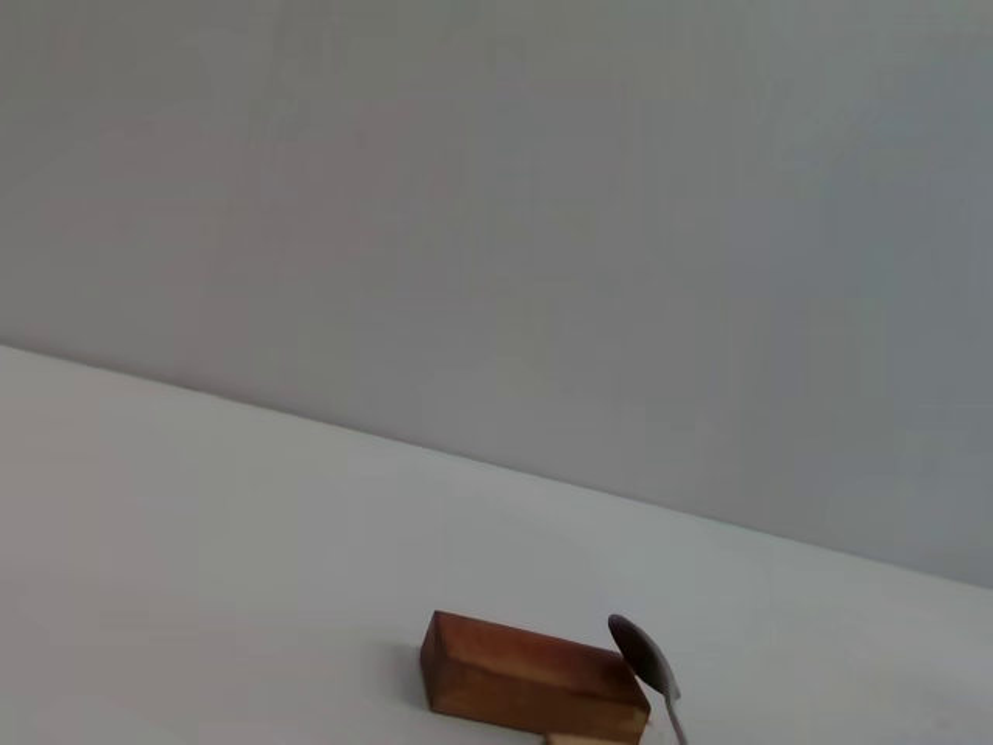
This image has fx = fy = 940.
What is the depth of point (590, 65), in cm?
45.1
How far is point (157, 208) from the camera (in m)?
0.434
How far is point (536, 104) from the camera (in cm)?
45.1
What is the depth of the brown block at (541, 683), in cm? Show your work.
Actual span ~ 6.4 cm
Edges: (420, 658), (647, 705)
Span in the image = sqrt((647 - 420)**2 + (705 - 658)**2) = 232 px
Depth = focal length * actual span / span in the image = 940 * 6.4 / 232 = 25.9 cm
